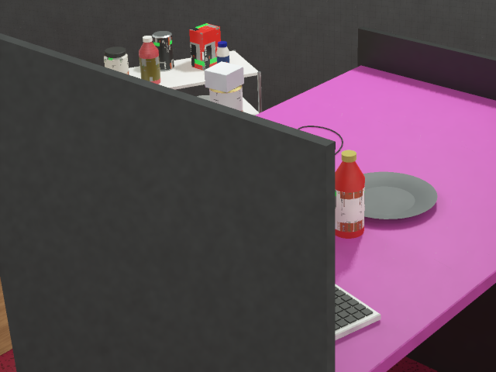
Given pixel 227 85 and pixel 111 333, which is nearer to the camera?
pixel 111 333

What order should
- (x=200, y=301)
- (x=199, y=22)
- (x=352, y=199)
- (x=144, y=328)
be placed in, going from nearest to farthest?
(x=200, y=301) < (x=144, y=328) < (x=352, y=199) < (x=199, y=22)

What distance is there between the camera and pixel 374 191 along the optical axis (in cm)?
225.9

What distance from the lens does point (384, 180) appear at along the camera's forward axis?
7.517ft

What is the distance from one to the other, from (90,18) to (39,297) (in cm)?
316.1

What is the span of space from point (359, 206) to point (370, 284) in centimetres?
19.2

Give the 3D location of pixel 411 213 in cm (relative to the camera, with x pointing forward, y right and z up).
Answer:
(214.6, 34.0, -5.7)

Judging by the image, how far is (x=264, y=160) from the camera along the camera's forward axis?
1499 millimetres

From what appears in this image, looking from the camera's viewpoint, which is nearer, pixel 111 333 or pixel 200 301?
pixel 200 301

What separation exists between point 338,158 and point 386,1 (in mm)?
2150

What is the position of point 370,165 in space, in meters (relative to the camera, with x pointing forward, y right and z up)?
(2.385, 0.284, 0.048)

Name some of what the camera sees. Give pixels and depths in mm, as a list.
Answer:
- box (224, 77): 2259 mm
- bottle (349, 198): 2047 mm

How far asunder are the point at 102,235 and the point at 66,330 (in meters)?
0.32

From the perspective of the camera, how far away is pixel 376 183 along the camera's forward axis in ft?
7.50

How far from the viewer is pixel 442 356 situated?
316.7 centimetres

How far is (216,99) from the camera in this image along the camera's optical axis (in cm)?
229.7

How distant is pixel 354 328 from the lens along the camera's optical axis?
5.891 ft

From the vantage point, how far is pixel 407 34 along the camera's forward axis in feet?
14.56
